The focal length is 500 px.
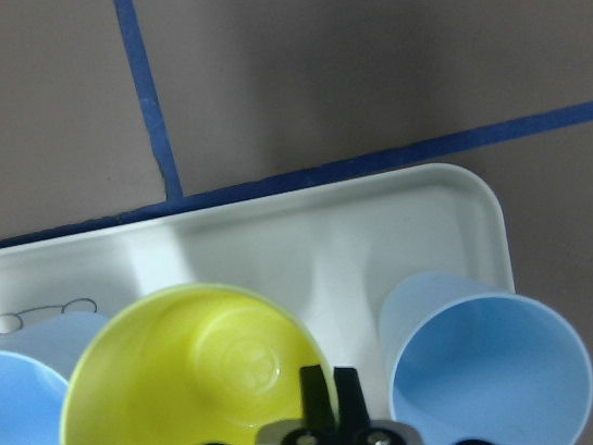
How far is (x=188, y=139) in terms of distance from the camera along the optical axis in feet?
0.823

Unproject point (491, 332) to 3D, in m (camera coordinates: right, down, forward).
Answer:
(0.096, 0.054, 0.251)

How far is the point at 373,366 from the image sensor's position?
265mm

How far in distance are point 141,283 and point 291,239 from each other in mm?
79

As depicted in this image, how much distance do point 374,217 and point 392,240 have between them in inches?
0.60

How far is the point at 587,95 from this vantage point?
0.254m

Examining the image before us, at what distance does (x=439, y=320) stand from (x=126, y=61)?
0.203m

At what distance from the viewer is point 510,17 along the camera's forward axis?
248 mm

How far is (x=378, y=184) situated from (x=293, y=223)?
1.83 inches

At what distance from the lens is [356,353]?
264 mm

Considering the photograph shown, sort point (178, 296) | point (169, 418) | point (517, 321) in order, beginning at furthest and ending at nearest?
1. point (517, 321)
2. point (169, 418)
3. point (178, 296)

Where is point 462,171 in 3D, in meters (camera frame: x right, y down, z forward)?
(0.081, -0.025, 0.247)

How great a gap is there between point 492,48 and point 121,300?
22.5 cm

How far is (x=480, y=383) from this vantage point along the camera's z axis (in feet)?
0.778

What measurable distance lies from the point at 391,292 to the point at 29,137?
0.197 metres

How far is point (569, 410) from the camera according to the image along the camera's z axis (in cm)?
19.7

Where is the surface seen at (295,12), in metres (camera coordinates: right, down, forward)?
(-0.001, -0.102, 0.244)

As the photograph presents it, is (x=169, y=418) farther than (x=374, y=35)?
No

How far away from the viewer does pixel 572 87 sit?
0.253 meters

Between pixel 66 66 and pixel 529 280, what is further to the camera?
pixel 529 280

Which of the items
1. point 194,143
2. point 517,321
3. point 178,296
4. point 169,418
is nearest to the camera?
point 178,296

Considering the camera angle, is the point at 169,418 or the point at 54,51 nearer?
the point at 169,418

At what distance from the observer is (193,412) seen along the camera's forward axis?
0.204 meters
